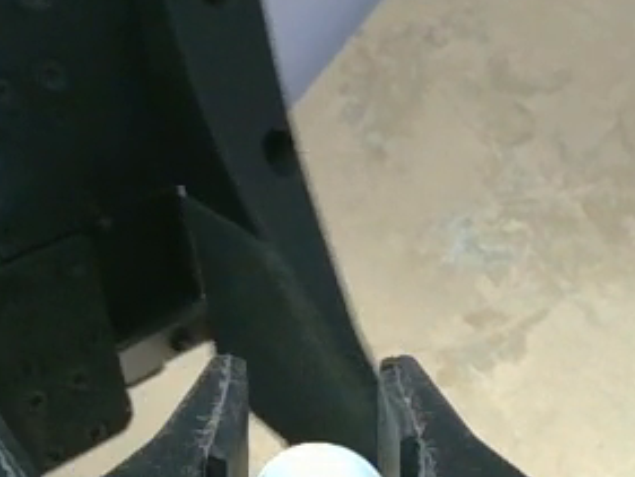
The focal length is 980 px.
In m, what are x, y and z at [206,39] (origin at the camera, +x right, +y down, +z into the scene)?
(-0.020, -0.036, 0.180)

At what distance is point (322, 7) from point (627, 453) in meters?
0.452

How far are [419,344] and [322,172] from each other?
177mm

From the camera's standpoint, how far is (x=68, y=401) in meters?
0.202

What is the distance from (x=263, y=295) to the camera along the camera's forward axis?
0.608ft

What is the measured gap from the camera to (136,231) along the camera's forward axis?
20.2cm

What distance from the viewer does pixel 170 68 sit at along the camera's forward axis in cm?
18.1

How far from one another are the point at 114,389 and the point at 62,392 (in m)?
0.012

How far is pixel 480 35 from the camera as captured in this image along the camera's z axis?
66.9 cm

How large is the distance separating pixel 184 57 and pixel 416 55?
54.1 centimetres

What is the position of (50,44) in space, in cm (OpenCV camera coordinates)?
(-4.7, -3.4, 17.6)

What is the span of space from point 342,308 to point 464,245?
0.420m

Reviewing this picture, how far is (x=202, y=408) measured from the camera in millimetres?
132

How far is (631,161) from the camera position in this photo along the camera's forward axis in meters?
0.545

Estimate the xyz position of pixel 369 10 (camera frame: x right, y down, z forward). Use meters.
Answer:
(0.042, -0.186, 0.809)

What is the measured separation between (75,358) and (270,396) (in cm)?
4.0

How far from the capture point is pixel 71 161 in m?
0.185

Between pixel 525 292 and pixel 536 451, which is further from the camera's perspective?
pixel 525 292

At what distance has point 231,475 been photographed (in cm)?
12.1
